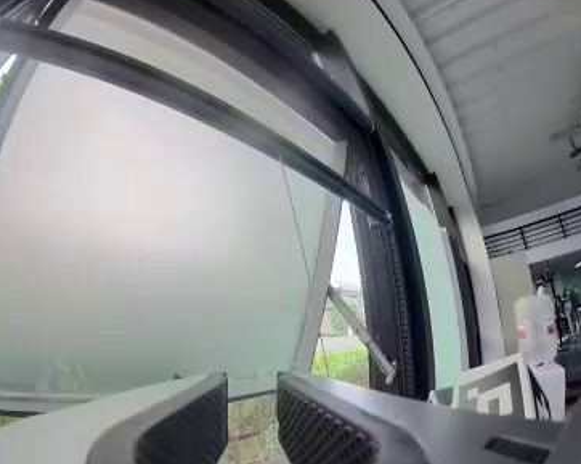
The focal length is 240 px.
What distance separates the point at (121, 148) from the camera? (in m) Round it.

0.36

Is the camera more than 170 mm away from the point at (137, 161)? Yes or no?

yes

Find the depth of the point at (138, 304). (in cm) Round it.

37

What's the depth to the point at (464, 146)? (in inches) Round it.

80

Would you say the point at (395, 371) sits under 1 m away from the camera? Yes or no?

yes

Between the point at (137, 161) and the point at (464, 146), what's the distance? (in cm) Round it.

261

